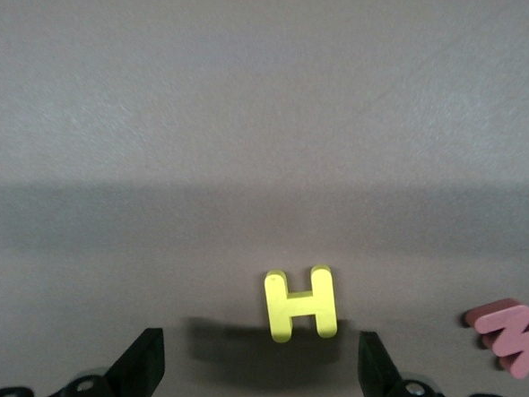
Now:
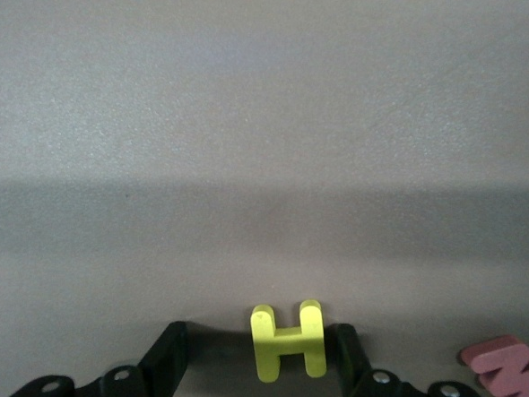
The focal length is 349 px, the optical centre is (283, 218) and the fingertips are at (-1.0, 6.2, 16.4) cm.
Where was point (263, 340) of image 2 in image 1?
[277, 302]
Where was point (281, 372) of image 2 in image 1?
[293, 334]
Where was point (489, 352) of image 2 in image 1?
[491, 313]
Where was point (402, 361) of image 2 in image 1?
[409, 324]
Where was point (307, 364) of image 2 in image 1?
[318, 325]
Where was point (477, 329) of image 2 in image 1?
[480, 292]
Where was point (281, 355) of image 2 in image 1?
[294, 316]
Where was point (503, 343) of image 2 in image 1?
[505, 305]
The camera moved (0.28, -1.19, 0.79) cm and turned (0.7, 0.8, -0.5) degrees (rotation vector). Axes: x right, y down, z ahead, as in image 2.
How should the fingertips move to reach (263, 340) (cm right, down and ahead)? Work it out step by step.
Same point in image 1: (277, 302)
Lens distortion: small
Without the rotation = (277, 302) rotated by (-0.7, -0.8, 0.5) degrees = (271, 306)
Parallax in y = 306 - 340 = -34 px
Pixels from centre = 306 - 218 = 88 px
Depth = (focal length * move down - pixels from centre * move ahead) / parallax = (349 * (-1.19) - 88 * 0.79) / (-34) = (-415.31 - 69.52) / (-34) = -484.83 / (-34) = 14.3 cm
Right of the camera = (x - centre x) * depth / focal length = (263 - 283) * 14.3 / 349 = -0.8 cm
Down from the camera = (y - centre y) * depth / focal length = (340 - 218) * 14.3 / 349 = 5.0 cm
Offset = (right, down, depth) - fingertips = (-0.8, 5.0, 14.3) - (-1.0, 6.2, 16.4) = (0.2, -1.2, -2.1) cm
If I closed now, would that point be between the fingertips? maybe
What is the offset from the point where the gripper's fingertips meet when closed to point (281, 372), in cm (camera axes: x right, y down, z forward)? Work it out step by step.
Same point in image 1: (293, 334)
Lens distortion: small
Without the rotation = (293, 334) rotated by (-0.7, -0.8, 0.5) degrees = (287, 339)
Parallax in y = 339 - 372 = -33 px
Pixels from centre = 339 - 218 = 121 px
Depth = (focal length * move down - pixels from centre * move ahead) / parallax = (349 * (-1.19) - 121 * 0.79) / (-33) = (-415.31 - 95.59) / (-33) = -510.9 / (-33) = 15.5 cm
Right of the camera = (x - centre x) * depth / focal length = (281 - 283) * 15.5 / 349 = -0.1 cm
Down from the camera = (y - centre y) * depth / focal length = (372 - 218) * 15.5 / 349 = 6.8 cm
Offset = (right, down, depth) - fingertips = (-0.1, 6.8, 15.5) - (-1.0, 6.2, 16.4) = (0.9, 0.6, -0.9) cm
If I closed now, would that point be between the fingertips? yes
